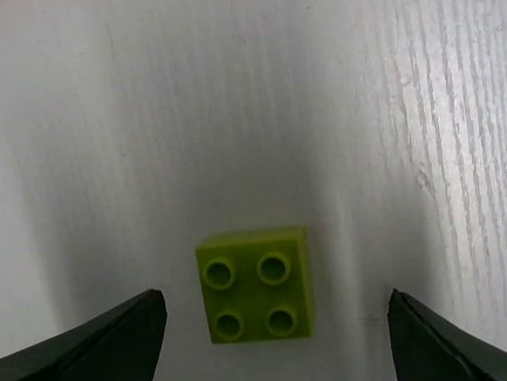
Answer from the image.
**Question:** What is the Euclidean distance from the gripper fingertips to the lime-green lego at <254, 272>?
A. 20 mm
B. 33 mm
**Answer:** A. 20 mm

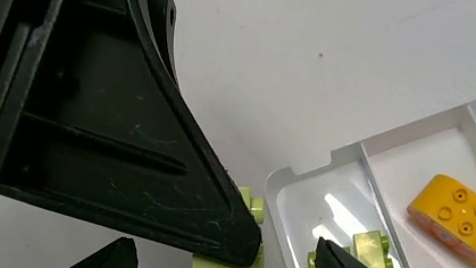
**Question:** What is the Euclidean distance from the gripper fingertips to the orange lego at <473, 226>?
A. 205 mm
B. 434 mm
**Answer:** A. 205 mm

